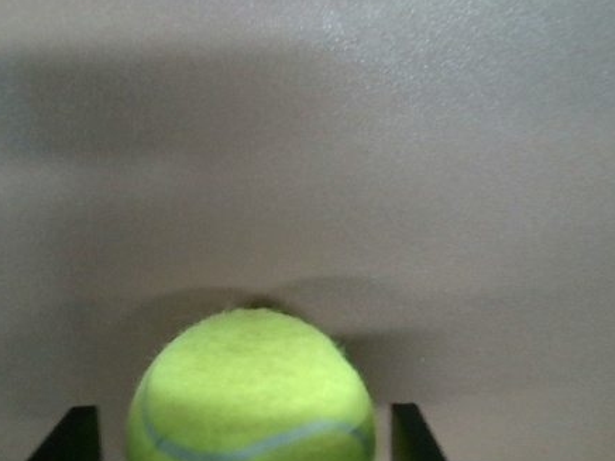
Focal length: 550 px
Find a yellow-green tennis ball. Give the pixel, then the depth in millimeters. (250, 432), 119 mm
